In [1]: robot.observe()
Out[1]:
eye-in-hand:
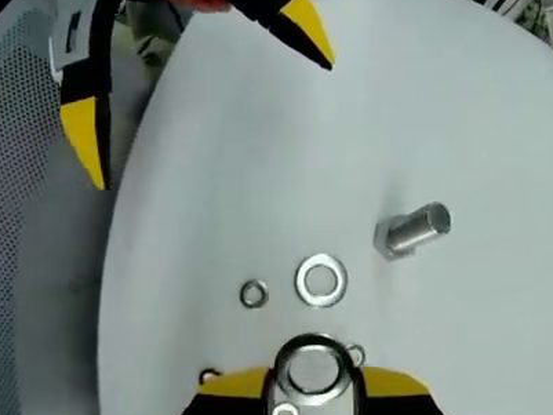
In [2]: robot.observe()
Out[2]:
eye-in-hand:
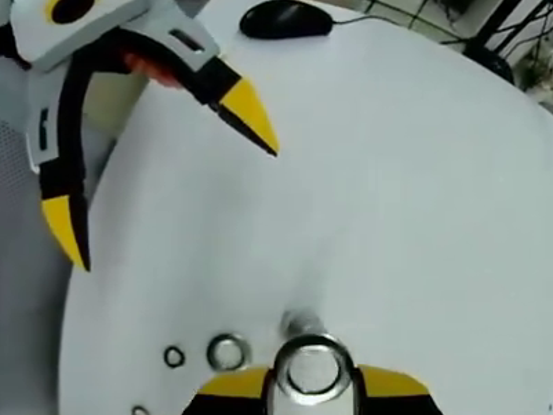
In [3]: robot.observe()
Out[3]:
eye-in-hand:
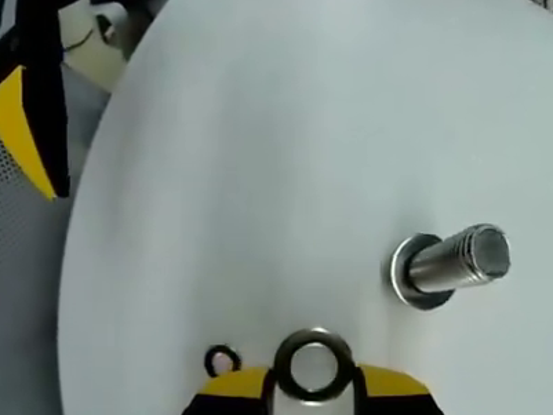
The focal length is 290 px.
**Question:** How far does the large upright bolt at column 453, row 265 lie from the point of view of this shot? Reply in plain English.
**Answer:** The large upright bolt at column 453, row 265 appears at a camera distance of 3.1 inches.

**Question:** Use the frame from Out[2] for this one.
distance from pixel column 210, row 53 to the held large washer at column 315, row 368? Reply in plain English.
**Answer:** Pixel column 210, row 53 and the held large washer at column 315, row 368 are 9.3 inches apart.

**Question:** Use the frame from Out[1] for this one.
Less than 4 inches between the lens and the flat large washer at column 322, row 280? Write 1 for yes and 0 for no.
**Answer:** 0

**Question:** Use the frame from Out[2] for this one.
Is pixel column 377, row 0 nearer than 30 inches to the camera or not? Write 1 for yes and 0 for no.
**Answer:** 0

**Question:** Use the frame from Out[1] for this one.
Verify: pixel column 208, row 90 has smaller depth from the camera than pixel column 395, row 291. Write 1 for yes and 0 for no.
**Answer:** 0

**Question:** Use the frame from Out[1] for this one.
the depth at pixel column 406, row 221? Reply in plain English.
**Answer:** From the lens, pixel column 406, row 221 is about 6.3 inches away.

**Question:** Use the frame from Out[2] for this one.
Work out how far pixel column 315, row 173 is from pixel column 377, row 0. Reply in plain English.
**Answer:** A string stretched from pixel column 315, row 173 to pixel column 377, row 0 would measure 73.8 inches.

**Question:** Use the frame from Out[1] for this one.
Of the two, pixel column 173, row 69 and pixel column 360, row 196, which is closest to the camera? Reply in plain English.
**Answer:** Of pixel column 360, row 196 and pixel column 173, row 69, the one nearer the lens is pixel column 360, row 196.

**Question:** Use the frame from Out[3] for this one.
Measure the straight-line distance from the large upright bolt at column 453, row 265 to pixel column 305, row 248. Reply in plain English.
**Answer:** The large upright bolt at column 453, row 265 and pixel column 305, row 248 sit about 2.9 inches from each other.

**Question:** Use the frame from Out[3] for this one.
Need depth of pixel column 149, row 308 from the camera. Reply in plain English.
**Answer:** Seen from the camera, pixel column 149, row 308 lies at a depth of 5.5 inches.

